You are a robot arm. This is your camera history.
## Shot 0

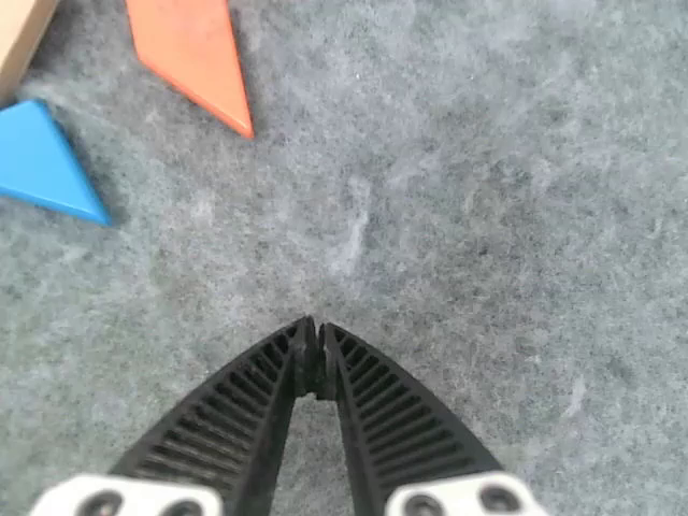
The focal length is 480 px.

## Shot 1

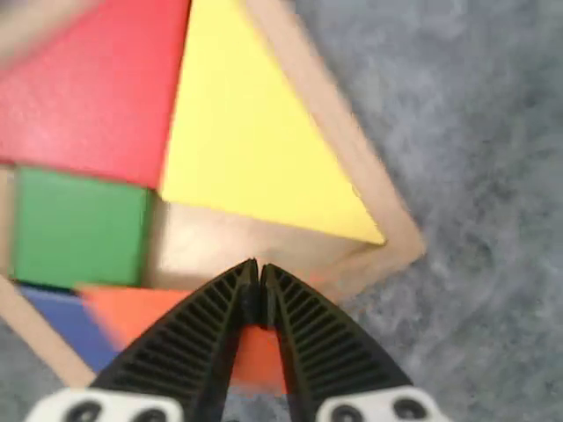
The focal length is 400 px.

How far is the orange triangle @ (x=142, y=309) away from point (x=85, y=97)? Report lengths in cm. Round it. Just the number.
6
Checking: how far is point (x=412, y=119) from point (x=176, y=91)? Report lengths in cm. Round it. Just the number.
7
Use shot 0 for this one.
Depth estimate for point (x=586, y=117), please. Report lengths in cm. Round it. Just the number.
17
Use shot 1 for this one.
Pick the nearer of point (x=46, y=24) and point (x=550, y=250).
point (x=46, y=24)
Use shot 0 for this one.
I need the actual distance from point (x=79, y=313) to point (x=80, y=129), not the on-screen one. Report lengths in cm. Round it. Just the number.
5
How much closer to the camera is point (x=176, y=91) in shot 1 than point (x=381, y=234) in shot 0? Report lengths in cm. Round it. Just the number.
4
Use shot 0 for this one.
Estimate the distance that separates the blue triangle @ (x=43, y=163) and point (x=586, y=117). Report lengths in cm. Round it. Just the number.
17
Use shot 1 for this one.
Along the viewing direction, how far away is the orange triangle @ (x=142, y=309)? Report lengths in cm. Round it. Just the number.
12
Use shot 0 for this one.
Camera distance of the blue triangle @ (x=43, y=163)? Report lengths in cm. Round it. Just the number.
12
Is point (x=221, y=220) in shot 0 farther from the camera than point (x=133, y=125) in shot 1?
yes
